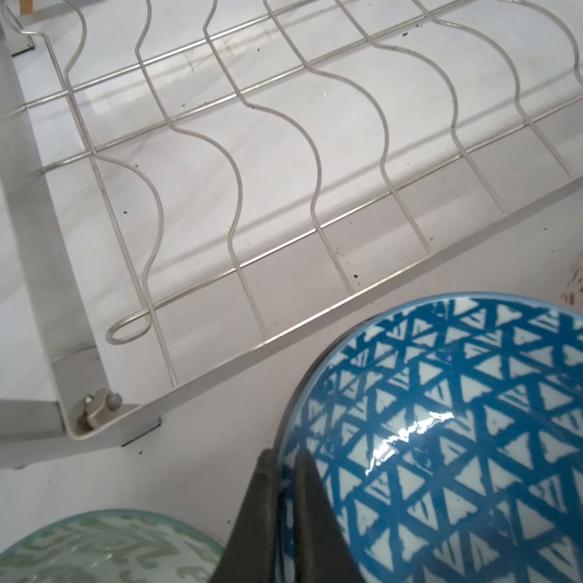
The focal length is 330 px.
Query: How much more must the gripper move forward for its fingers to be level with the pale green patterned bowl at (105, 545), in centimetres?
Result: Around 0.7 centimetres.
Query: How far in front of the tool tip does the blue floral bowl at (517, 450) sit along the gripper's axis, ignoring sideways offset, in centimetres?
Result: Around 1.8 centimetres.
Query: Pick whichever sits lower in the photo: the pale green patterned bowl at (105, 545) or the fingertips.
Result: The pale green patterned bowl at (105, 545).
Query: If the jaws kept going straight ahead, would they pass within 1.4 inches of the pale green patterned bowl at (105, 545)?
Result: No.
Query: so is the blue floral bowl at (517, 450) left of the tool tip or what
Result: No.
